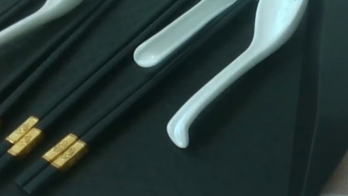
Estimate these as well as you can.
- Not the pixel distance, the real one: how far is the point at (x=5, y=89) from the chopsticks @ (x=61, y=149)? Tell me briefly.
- A straight line from the point at (x=5, y=89) to the chopsticks @ (x=61, y=149) would be 8.4 cm long.
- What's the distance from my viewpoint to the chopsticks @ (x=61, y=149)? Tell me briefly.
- The chopsticks @ (x=61, y=149) has a depth from the camera of 35.7 cm.
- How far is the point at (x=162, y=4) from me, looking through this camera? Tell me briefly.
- Along the camera's viewing axis, the point at (x=162, y=4) is 46.6 cm out.
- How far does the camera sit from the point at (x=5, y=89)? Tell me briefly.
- The distance from the camera to the point at (x=5, y=89) is 41.3 cm.
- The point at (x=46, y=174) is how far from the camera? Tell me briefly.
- Relative to the camera, the point at (x=46, y=174) sits at a depth of 34.7 cm.
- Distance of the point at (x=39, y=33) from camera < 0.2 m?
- nope
